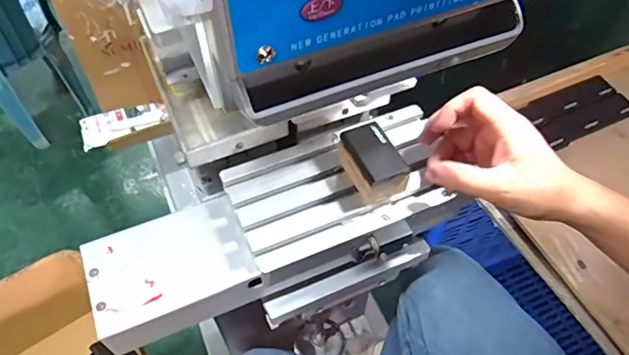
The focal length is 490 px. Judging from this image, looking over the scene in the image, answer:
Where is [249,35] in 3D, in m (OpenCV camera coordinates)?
(-0.029, -0.062, 0.217)

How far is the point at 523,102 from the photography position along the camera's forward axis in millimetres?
767

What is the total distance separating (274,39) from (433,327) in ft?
1.656

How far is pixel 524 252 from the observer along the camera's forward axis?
63.5 centimetres

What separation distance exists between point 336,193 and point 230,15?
0.309m

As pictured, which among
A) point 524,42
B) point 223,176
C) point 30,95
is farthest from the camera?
point 30,95

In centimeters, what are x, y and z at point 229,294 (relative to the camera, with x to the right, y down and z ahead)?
(-8.3, 11.4, 47.3)

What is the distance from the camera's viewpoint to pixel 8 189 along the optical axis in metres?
1.555

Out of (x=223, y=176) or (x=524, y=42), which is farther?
(x=524, y=42)

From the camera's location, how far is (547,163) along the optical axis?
43.1 cm

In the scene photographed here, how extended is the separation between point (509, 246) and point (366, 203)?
0.273 m

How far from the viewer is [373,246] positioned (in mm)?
467

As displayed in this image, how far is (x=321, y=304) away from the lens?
0.532 metres

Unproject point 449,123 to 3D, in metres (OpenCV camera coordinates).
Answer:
(0.125, -0.049, 0.460)

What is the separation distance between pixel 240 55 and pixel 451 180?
27.9cm

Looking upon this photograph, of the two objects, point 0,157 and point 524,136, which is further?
point 0,157

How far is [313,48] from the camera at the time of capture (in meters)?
0.236

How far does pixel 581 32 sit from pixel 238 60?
1.429m

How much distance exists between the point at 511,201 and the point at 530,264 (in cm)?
25.0

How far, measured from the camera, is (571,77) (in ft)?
2.579

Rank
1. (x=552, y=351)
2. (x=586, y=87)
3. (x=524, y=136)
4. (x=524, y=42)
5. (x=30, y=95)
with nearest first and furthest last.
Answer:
(x=524, y=136) < (x=552, y=351) < (x=586, y=87) < (x=524, y=42) < (x=30, y=95)

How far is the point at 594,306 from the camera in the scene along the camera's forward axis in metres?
0.589
